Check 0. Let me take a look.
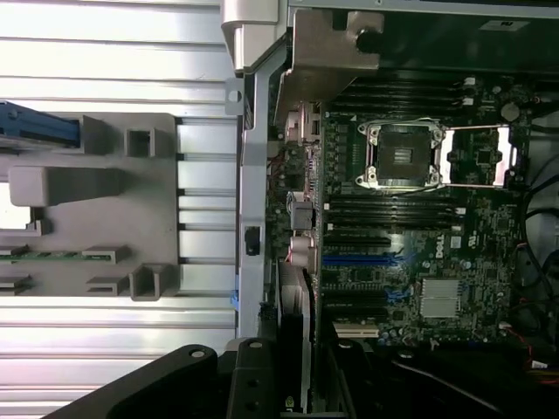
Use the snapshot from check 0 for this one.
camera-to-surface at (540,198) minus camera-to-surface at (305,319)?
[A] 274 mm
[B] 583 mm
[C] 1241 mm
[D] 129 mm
A
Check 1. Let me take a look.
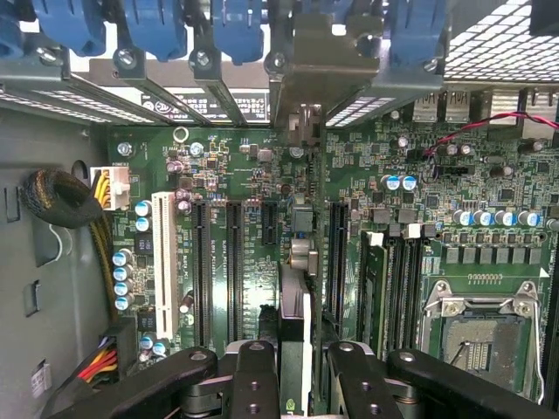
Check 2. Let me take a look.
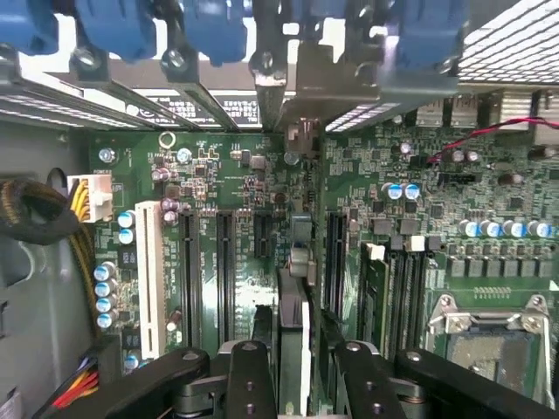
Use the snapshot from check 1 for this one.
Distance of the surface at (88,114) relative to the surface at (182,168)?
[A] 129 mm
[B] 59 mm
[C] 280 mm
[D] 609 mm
B
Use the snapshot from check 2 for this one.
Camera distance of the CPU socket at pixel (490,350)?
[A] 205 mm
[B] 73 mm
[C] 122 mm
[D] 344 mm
A
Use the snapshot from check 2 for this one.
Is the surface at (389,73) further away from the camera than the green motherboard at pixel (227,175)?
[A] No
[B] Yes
A
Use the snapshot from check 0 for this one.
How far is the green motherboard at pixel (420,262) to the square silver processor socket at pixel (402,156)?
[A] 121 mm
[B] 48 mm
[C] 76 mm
A
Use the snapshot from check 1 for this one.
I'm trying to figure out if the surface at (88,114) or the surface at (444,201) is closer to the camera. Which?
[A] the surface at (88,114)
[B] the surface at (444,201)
A
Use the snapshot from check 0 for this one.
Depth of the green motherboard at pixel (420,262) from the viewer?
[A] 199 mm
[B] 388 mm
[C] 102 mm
B
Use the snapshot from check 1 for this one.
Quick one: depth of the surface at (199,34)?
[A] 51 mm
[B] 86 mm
B
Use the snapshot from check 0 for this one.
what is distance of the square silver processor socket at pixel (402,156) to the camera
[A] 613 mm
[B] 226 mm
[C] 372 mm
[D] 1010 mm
C
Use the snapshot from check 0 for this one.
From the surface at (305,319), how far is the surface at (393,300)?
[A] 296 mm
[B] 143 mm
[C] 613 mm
A
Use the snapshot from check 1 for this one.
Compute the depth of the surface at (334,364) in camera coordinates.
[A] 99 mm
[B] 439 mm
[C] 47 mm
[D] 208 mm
A
